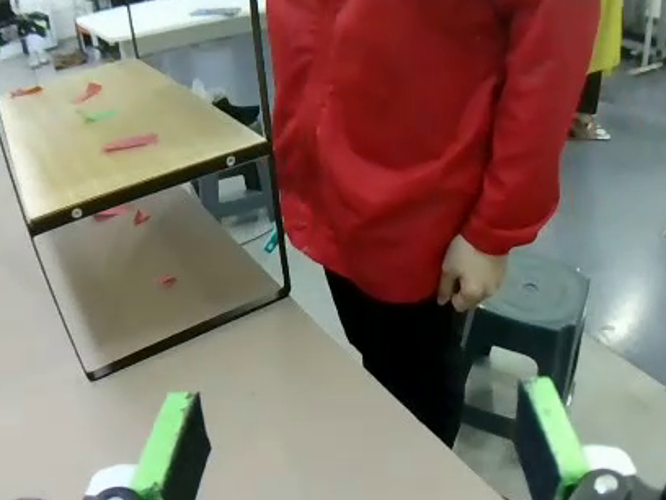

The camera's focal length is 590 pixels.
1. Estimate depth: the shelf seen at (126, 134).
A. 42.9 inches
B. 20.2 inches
B
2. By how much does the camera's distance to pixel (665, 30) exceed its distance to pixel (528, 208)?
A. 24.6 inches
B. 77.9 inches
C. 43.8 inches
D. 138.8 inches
D
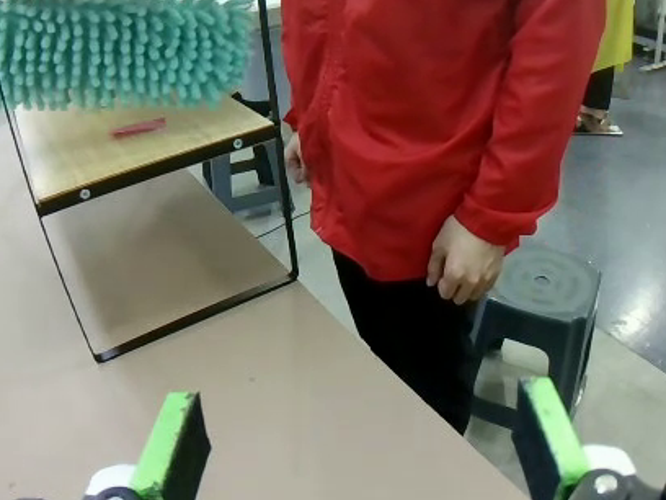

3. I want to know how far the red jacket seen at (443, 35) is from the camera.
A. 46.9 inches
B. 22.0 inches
B
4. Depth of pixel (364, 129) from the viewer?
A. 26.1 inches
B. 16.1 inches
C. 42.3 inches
A
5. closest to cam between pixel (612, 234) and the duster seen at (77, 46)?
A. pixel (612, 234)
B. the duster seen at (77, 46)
B
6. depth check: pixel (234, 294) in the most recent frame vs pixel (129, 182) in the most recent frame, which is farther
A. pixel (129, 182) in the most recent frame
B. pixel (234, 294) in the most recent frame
B
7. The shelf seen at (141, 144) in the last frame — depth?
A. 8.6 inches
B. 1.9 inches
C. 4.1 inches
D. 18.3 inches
D
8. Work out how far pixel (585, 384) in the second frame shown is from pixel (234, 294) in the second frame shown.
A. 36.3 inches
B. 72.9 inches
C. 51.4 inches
C
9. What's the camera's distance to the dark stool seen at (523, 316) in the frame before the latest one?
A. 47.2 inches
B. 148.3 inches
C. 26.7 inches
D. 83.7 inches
A
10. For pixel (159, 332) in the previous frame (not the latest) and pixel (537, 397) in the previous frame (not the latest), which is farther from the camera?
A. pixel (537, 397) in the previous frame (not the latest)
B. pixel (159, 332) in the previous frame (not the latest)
B
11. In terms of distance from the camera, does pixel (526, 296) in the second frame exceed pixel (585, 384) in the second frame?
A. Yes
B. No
B
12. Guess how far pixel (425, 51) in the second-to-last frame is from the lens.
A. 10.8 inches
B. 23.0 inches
B
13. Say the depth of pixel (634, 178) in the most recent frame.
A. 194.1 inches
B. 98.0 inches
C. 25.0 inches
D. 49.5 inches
B
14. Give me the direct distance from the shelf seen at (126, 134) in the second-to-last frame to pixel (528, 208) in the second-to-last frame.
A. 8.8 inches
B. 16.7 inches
B
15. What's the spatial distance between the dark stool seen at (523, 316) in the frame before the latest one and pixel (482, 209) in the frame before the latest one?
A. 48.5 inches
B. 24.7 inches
B
